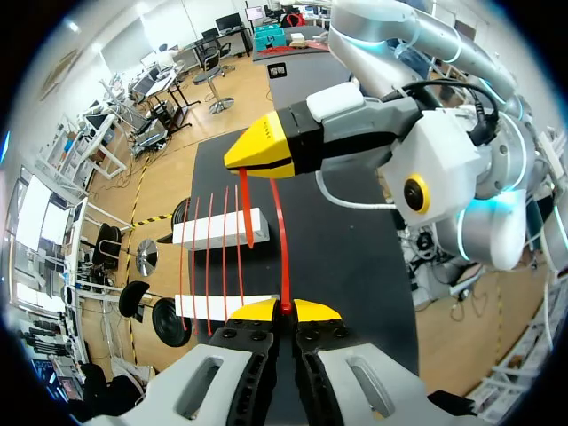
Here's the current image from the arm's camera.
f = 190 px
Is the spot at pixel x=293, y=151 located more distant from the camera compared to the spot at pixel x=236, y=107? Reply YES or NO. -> NO
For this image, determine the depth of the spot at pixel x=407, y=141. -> About 100 mm.
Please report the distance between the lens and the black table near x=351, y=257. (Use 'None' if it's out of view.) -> The depth is 518 mm.
